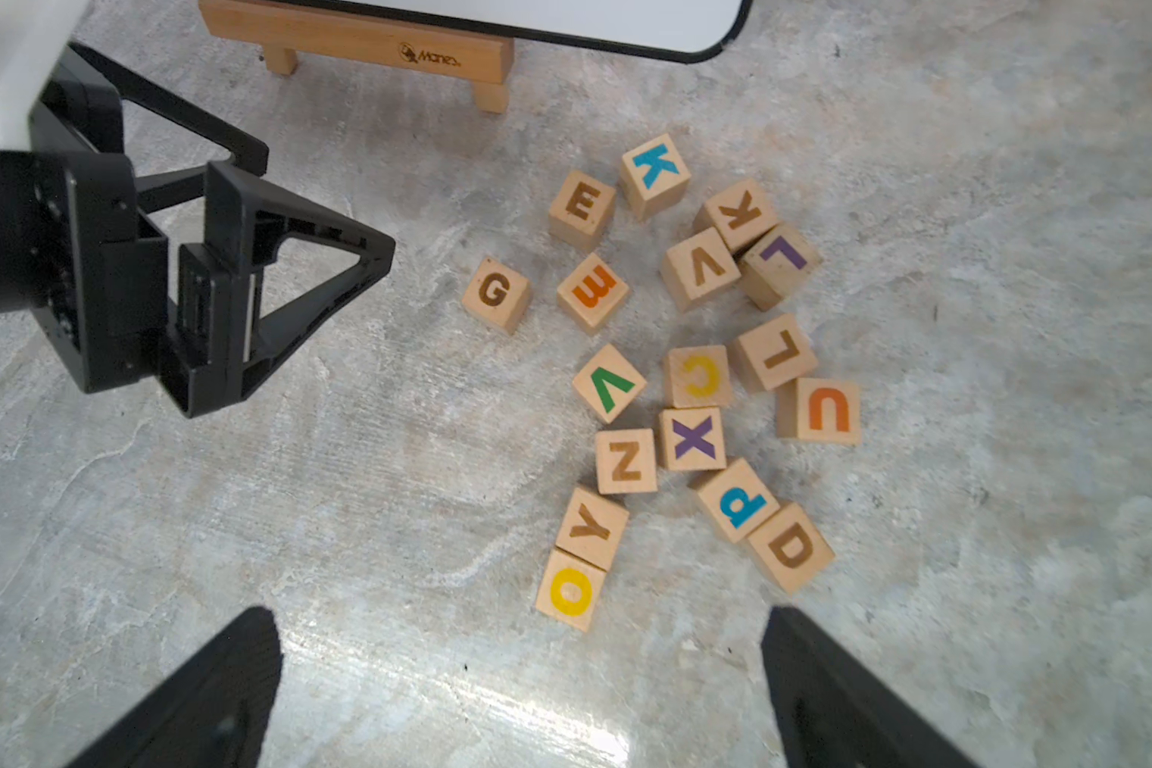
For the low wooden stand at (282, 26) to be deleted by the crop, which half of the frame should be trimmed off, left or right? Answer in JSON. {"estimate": "left"}
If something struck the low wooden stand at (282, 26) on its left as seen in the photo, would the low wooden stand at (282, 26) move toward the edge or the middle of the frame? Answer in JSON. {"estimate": "the middle"}
